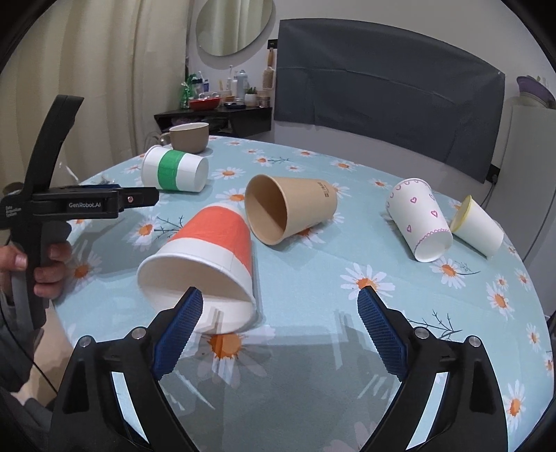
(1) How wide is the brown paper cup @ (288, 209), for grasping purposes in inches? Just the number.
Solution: 2.3
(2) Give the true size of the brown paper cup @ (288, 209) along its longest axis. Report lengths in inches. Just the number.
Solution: 4.0
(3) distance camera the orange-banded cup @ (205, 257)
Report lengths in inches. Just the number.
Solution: 4.3
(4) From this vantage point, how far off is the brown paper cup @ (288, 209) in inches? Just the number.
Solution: 7.2
